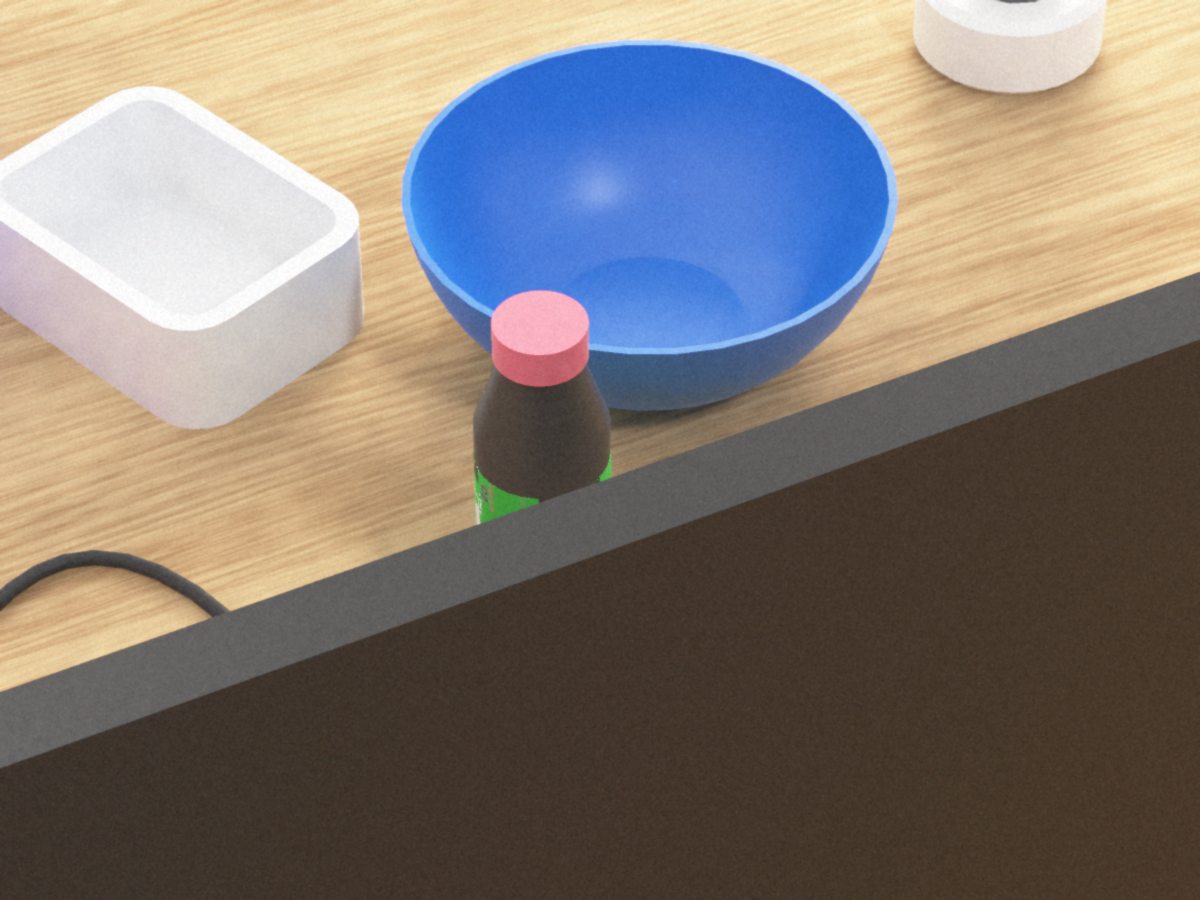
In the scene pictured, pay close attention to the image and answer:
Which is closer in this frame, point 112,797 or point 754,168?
point 112,797

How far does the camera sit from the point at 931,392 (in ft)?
2.754

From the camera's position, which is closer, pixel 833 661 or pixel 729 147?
pixel 833 661

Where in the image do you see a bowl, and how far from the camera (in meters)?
(655, 211), 1.386 meters

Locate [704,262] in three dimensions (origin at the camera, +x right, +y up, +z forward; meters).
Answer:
(0.038, 0.069, 1.375)

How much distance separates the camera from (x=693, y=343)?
1.343 m

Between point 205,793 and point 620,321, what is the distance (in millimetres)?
580

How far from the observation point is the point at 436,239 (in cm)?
133.1

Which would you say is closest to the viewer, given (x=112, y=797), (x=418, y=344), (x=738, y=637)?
(x=112, y=797)

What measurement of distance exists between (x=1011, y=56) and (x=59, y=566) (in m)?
0.428

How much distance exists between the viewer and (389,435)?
1.314m

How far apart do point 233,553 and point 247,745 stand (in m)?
0.486

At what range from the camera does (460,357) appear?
4.410ft

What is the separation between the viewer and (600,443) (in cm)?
117.3

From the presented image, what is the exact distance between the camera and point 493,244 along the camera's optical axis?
1.360 m

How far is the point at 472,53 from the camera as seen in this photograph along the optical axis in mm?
1475

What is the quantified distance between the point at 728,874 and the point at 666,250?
512 millimetres

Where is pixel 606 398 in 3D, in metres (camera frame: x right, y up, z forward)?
(0.002, 0.018, 1.281)
